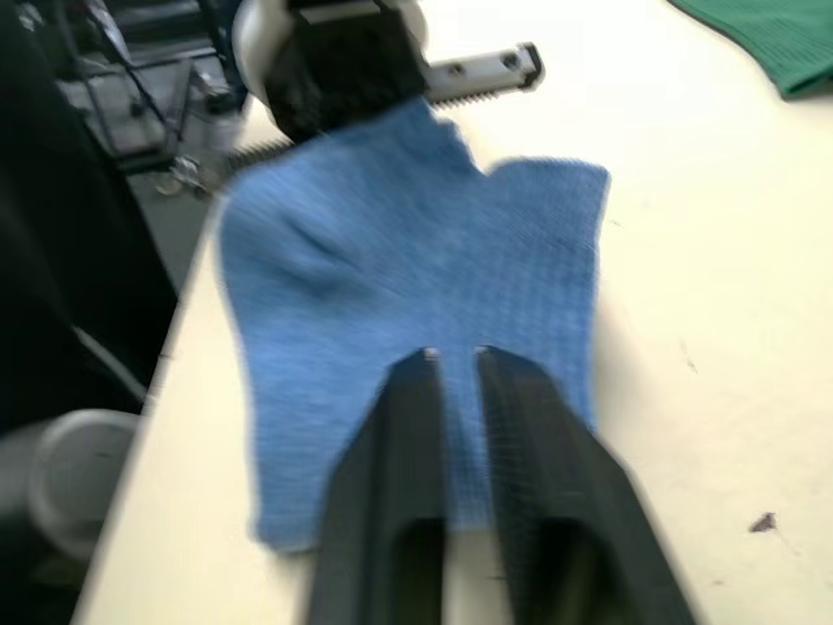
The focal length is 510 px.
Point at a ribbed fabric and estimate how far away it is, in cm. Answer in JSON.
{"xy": [371, 248], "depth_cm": 14.5}
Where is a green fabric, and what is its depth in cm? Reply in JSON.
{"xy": [788, 33], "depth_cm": 28.3}
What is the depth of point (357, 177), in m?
0.145
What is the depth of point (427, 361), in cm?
9.5
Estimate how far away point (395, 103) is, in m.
0.156
